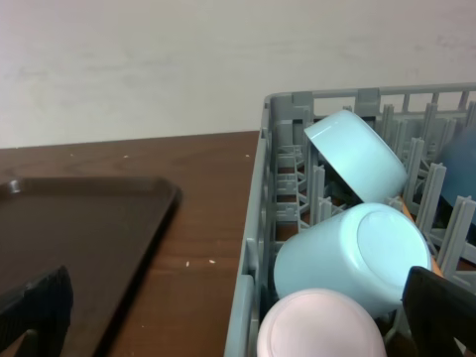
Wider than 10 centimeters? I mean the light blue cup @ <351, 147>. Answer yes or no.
no
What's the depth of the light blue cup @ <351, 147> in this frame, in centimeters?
28.9 centimeters
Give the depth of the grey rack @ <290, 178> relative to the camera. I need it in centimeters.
43.8 centimeters
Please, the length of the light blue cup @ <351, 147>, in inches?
3.9 inches
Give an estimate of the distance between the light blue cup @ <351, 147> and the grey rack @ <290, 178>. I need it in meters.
0.155 meters
